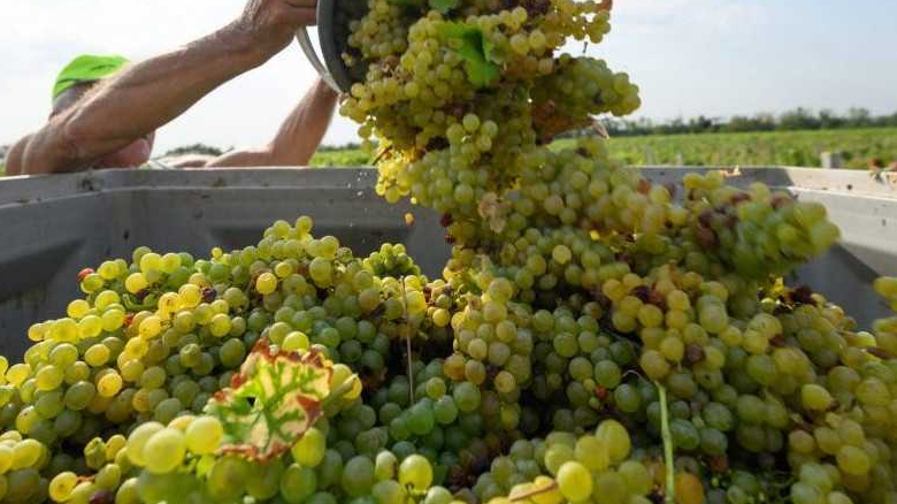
Looking at this photo, what's the depth of the green grape leaf at (270, 401)?
A. 5 centimeters
B. 10 centimeters
C. 19 centimeters
D. 38 centimeters
=> D
